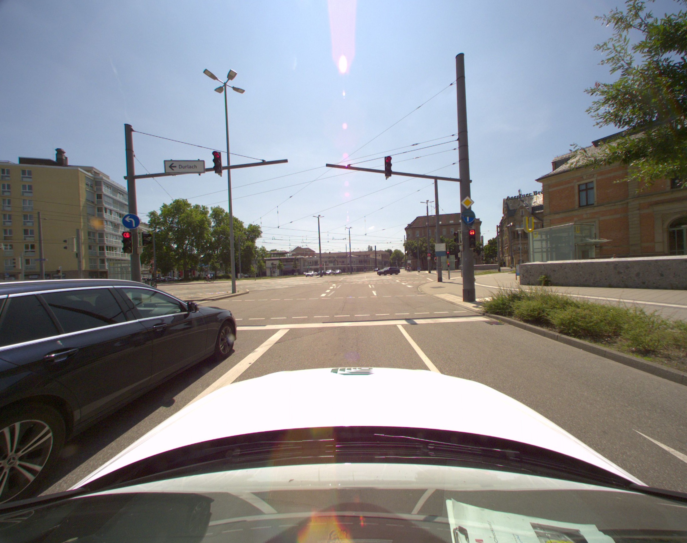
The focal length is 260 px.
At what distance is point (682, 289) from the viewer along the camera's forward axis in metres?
10.3

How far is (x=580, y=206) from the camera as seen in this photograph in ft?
89.1

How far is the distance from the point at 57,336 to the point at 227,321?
274cm

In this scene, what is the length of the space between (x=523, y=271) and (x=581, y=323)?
13.1m

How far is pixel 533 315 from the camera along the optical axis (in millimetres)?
6631

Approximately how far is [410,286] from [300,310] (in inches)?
541

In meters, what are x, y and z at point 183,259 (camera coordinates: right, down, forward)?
(-41.42, -2.64, 64.59)

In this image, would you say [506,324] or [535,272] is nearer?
[506,324]

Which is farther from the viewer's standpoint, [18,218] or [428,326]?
[18,218]

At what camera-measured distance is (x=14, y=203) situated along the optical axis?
154 feet

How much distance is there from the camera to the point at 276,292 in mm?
18955

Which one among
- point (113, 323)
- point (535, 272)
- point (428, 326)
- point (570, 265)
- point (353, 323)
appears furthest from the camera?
point (535, 272)

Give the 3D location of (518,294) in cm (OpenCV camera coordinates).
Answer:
(547, 78, 828)

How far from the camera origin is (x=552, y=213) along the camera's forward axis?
29152 mm

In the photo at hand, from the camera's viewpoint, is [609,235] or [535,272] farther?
[609,235]

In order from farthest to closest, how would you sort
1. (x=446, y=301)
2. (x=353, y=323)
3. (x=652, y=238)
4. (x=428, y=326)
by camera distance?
(x=652, y=238), (x=446, y=301), (x=353, y=323), (x=428, y=326)

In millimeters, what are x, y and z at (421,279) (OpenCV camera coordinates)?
(8836, 1114, 30893)

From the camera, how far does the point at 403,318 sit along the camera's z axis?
815 centimetres

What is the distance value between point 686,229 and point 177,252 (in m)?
87.2

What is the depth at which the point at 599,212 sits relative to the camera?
1015 inches

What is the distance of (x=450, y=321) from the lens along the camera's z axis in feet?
24.5

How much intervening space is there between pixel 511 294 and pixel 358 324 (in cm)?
514

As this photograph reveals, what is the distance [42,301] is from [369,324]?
20.0 feet
